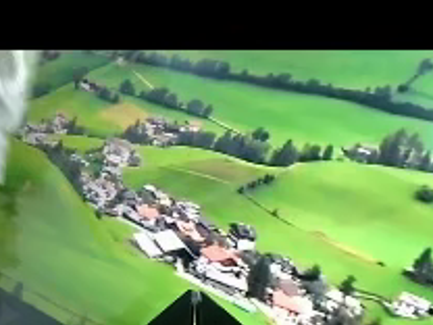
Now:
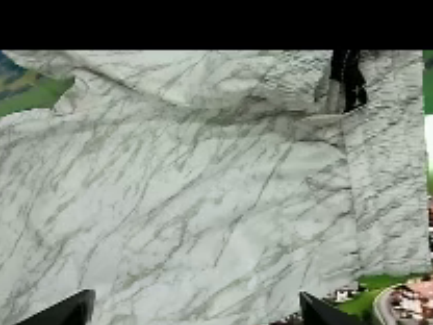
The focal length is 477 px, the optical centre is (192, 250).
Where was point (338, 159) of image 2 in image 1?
out of view
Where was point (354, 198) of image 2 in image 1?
out of view
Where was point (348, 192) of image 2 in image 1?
out of view
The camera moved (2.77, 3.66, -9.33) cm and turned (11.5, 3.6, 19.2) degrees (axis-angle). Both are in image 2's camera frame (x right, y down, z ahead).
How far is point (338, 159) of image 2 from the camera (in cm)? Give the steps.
In image 1: out of view, so can't triangulate
Depth: about 41.8 cm
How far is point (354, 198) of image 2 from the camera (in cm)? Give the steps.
In image 1: out of view, so can't triangulate
Depth: about 40.7 cm
